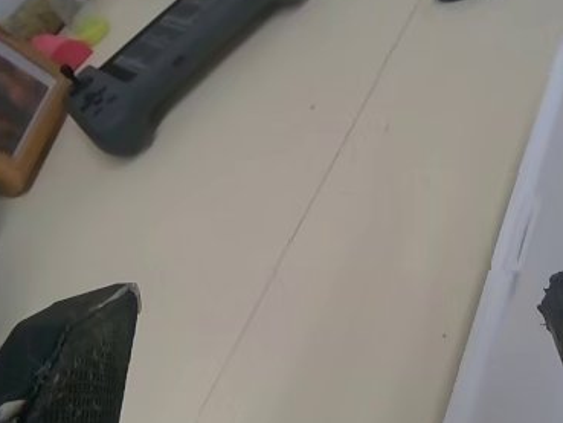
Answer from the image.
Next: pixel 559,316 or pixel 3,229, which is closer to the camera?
pixel 559,316
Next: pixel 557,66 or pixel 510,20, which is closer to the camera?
pixel 557,66
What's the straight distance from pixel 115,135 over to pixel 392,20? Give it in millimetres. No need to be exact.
239
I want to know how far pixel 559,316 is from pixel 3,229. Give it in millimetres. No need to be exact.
526
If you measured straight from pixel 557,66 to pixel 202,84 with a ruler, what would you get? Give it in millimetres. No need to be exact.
350
